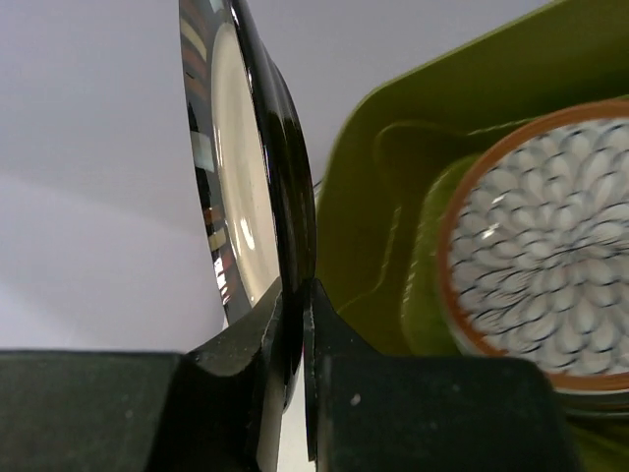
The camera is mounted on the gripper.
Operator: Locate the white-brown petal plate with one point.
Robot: (x=550, y=246)
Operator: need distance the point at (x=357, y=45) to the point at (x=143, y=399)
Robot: About 0.556 meters, straight-line.
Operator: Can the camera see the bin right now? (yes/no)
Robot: Yes.
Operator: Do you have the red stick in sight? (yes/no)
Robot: No.
